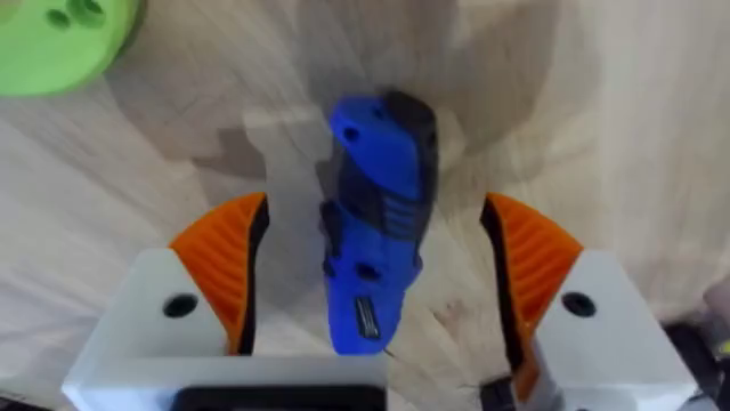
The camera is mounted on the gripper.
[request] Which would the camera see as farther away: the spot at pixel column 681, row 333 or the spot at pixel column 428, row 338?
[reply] The spot at pixel column 681, row 333 is deeper.
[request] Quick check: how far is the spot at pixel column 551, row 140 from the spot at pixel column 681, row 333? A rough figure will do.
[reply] Around 32cm.
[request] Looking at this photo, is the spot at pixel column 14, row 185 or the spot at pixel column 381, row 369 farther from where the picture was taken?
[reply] The spot at pixel column 14, row 185 is farther.
